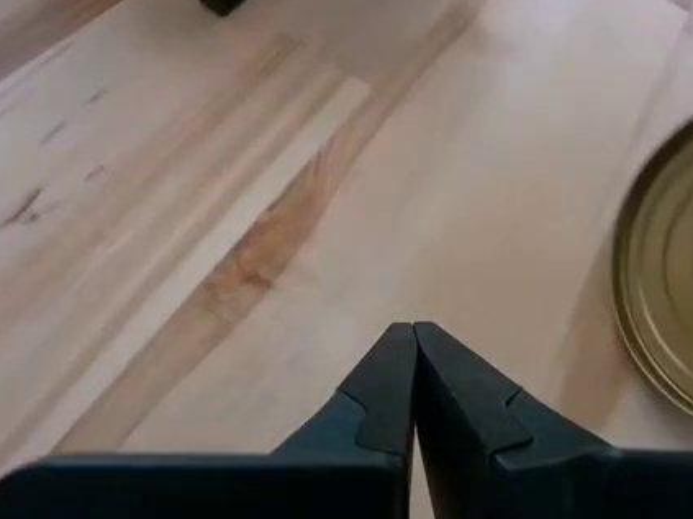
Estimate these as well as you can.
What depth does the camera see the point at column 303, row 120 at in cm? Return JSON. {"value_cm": 17.3}
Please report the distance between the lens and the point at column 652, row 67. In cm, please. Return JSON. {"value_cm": 21.6}
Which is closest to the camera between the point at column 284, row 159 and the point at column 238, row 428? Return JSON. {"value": "point at column 238, row 428"}
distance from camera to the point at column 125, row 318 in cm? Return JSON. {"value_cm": 13.7}
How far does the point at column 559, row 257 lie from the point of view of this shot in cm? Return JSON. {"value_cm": 16.8}
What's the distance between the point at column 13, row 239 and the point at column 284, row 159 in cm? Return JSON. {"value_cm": 7.6}
